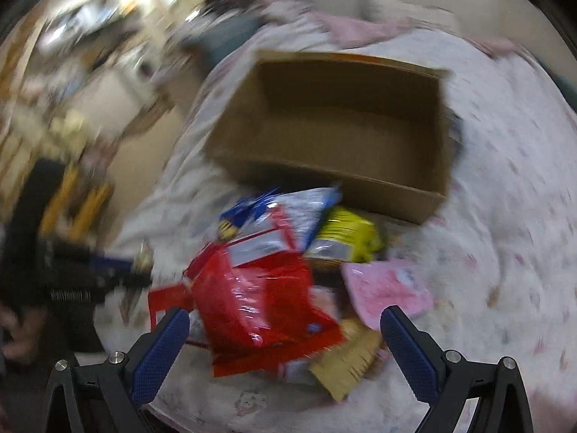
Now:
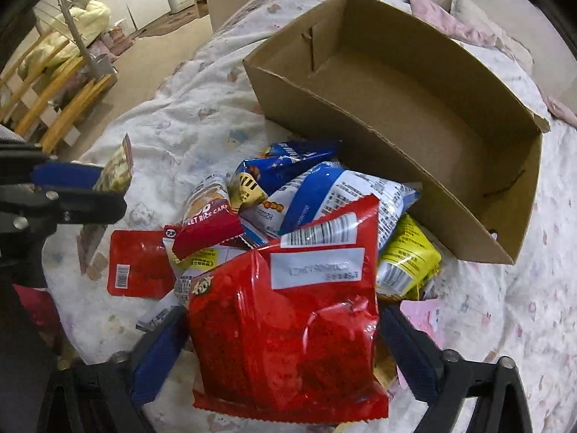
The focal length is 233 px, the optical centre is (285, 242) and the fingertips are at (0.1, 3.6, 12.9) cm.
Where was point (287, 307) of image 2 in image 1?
[245, 276]
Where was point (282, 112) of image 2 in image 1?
[245, 174]
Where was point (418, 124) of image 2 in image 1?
[353, 140]
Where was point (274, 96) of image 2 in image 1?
[235, 165]
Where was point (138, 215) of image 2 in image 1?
[164, 275]
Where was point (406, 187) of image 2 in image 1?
[328, 188]
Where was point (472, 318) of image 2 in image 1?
[454, 267]
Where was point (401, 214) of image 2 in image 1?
[326, 207]
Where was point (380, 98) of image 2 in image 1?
[313, 134]
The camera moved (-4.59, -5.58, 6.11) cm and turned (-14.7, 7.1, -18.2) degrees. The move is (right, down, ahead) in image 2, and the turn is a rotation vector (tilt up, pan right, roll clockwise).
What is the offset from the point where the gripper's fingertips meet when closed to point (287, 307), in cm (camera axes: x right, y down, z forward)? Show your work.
Same point in image 1: (245, 276)
Lens distortion: small
With the camera's turn undone = (245, 276) rotated by (14.7, -7.1, 18.2) degrees = (215, 197)
Disparity in y = 197 - 307 = -110 px
Pixels from centre = 197 - 242 = -45 px
Depth = (focal length × move down - pixels from centre × move ahead) / disparity = (233 × (-5.58) - (-45) × 6.11) / (-110) = (-1300.14 - (-274.95)) / (-110) = -1025.19 / (-110) = 9.3 cm
Right of the camera = (x - centre x) × depth / focal length = (287 - 285) × 9.3 / 233 = 0.1 cm
Down from the camera = (y - centre y) × depth / focal length = (307 - 242) × 9.3 / 233 = 2.6 cm
Offset = (right, down, depth) - fingertips = (0.1, 2.6, 9.3) - (0.1, 3.6, 12.9) = (0.0, -1.0, -3.6) cm
Between the fingers? no
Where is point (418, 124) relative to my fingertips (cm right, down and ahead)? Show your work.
Same point in image 1: (353, 140)
Lens distortion: too large to triangulate
Depth ≈ 22.2 cm
Right of the camera ≈ 16.3 cm
Down from the camera ≈ -14.4 cm
Offset = (right, down, depth) - fingertips = (16.3, -14.4, 22.2) - (0.1, 3.6, 12.9) = (16.2, -18.0, 9.3) cm
Between the fingers? no
